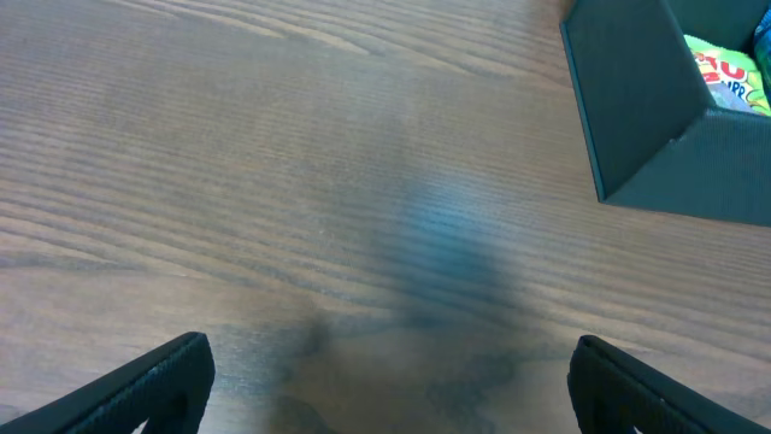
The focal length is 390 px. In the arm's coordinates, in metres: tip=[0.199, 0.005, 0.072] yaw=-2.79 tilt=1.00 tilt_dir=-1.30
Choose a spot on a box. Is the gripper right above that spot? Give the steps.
Box: at (678, 150)
Going straight down, the gripper lands at: (359, 396)
Gap right in the image ≈ 0.152 m
Gap up in the image ≈ 0.110 m
Image right, in the arm's axes = (cos(yaw), sin(yaw)) = (cos(-2.79), sin(-2.79)) = (-0.939, -0.344)
Image up, in the arm's axes = (-sin(yaw), cos(yaw)) = (0.344, -0.939)
Move = gap right × image right + gap up × image up = 0.152 × (-0.939, -0.344) + 0.110 × (0.344, -0.939) = (-0.105, -0.156) m
New position = tip + move = (0.199, 0.005) + (-0.105, -0.156) = (0.094, -0.151) m
Distance to move = √((-0.105)² + (-0.156)²) = 0.188 m
Lined up (within 0.02 m)? 0.188 ≥ 0.02, so no
